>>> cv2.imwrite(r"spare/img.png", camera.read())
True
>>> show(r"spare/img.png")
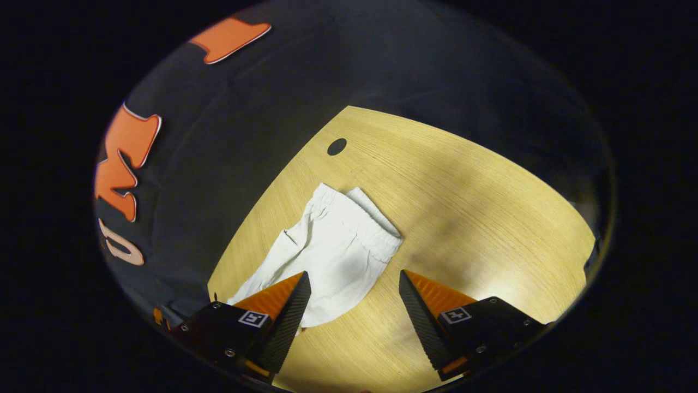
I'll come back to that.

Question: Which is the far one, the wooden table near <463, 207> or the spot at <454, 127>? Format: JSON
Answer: {"answer": "spot at <454, 127>"}

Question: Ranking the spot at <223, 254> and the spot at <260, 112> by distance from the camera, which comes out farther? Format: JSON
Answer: {"answer": "spot at <223, 254>"}

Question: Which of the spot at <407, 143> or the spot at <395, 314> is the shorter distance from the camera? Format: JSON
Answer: {"answer": "spot at <395, 314>"}

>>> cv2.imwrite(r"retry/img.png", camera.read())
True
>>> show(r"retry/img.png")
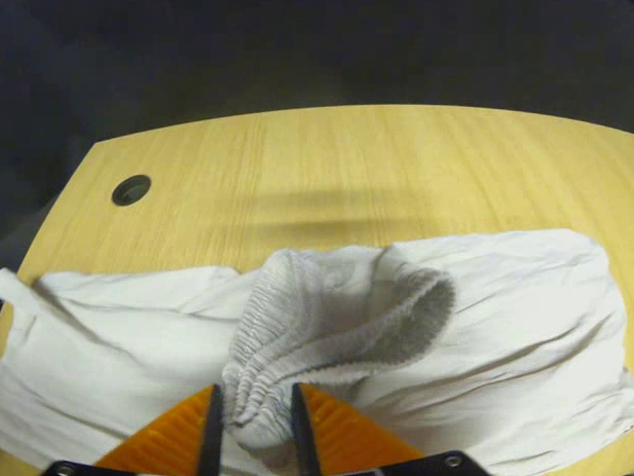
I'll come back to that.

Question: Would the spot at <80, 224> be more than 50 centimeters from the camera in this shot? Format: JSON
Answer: {"answer": false}

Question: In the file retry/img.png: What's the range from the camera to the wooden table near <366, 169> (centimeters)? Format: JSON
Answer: {"answer_cm": 33.4}

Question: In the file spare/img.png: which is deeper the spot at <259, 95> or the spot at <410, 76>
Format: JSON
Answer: {"answer": "spot at <410, 76>"}

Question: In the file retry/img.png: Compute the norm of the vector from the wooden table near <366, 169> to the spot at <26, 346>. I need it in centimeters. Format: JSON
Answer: {"answer_cm": 39.5}

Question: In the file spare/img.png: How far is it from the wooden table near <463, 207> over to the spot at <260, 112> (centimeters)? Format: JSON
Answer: {"answer_cm": 47.5}

